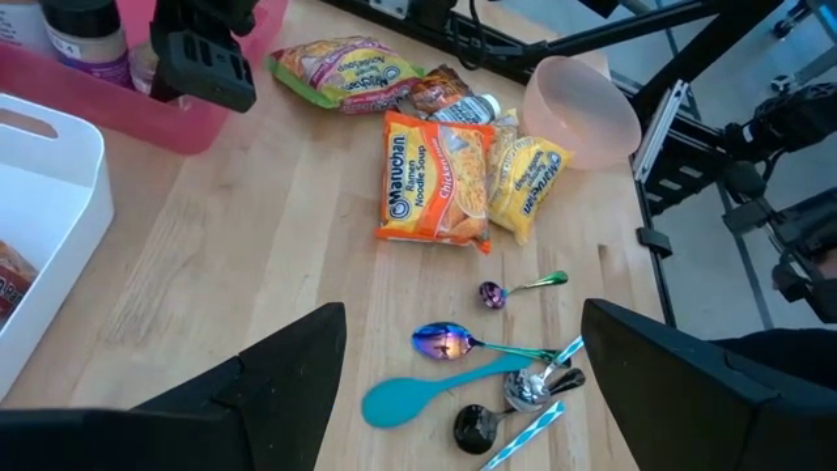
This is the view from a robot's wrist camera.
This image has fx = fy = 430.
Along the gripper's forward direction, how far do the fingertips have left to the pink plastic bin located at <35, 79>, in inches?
~9.8 inches
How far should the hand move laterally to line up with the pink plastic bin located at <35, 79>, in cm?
Left: 30.8 centimetres
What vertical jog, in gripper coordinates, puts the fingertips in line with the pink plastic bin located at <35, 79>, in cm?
Up: 6.2 centimetres
